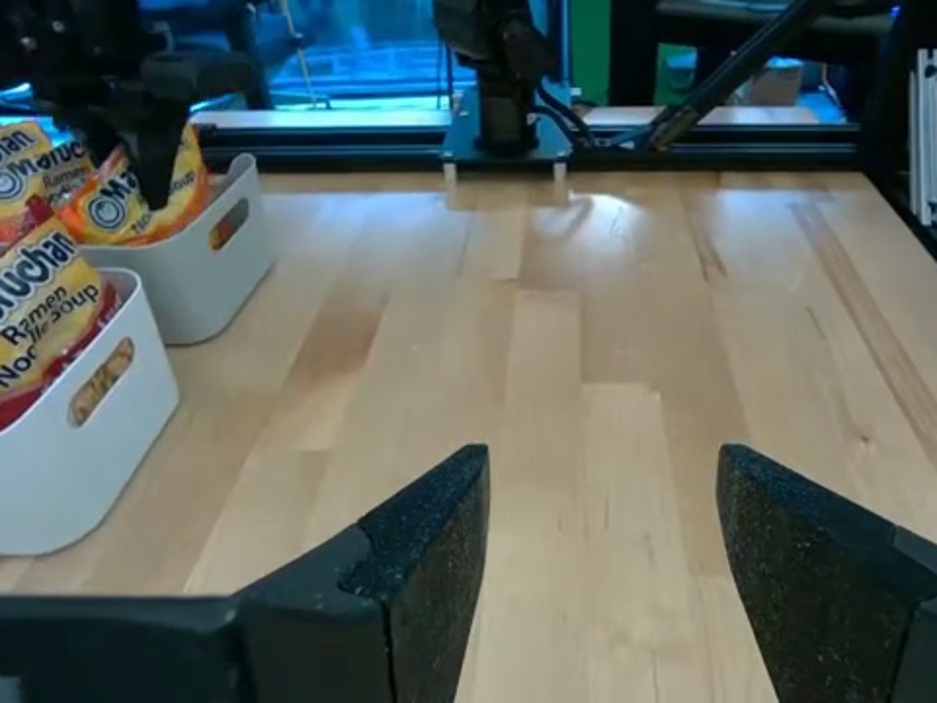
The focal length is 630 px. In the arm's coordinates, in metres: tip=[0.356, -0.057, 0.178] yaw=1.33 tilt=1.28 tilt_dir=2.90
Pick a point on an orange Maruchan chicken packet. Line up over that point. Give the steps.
Orange Maruchan chicken packet: at (18, 321)
Spot straight below the gripper: below the picture
Offset right in the picture: about -0.246 m
Offset up in the picture: about 0.157 m
Picture right, in the arm's axes = (cos(yaw), sin(yaw)) = (cos(1.33), sin(1.33)) = (0.238, 0.971)
Picture up, in the arm's axes = (-sin(yaw), cos(yaw)) = (-0.971, 0.238)
Move = offset right * picture right + offset up * picture up = -0.246 * (0.238, 0.971) + 0.157 * (-0.971, 0.238) = (-0.211, -0.202) m
Goal = tip + move = (0.356, -0.057) + (-0.211, -0.202) = (0.145, -0.259) m
Distance to move = sqrt((-0.211)^2 + (-0.202)^2) = 0.292 m
Lined up before the move (within 0.02 m)? 0.292 >= 0.02, so no
